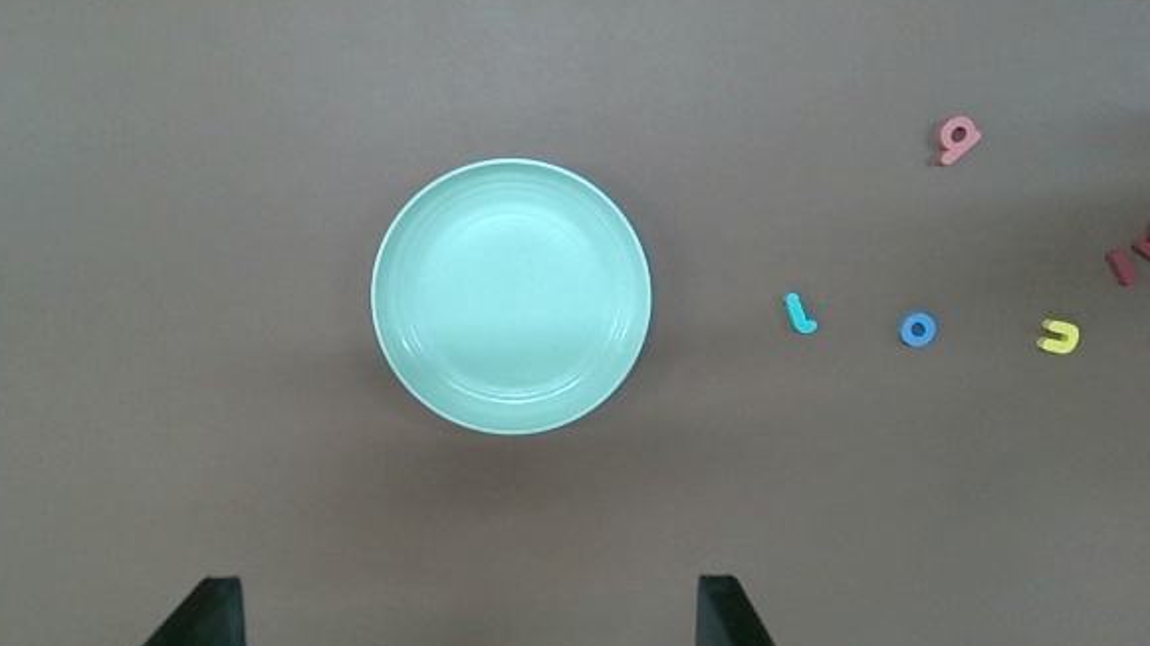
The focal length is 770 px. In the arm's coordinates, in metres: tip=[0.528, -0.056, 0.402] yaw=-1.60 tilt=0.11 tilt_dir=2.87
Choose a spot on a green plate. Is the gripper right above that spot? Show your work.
Green plate: pixel (512, 284)
Going straight down, the gripper lands at: (522, 279)
Gap right in the image ≈ -0.007 m
Gap up in the image ≈ -0.003 m
Image right, in the arm's axes = (cos(yaw), sin(yaw)) = (cos(-1.60), sin(-1.60)) = (-0.029, -1.000)
Image up, in the arm's axes = (-sin(yaw), cos(yaw)) = (1.000, -0.029)
Move = gap right × image right + gap up × image up = -0.007 × (-0.029, -1.000) + (-0.003) × (1.000, -0.029) = (-0.003, 0.007) m
Goal = tip + move = (0.528, -0.056) + (-0.003, 0.007) = (0.525, -0.049) m
Distance to move = √((-0.003)² + 0.007²) = 0.008 m
Lined up (within 0.02 m)? 0.008 < 0.02, so yes
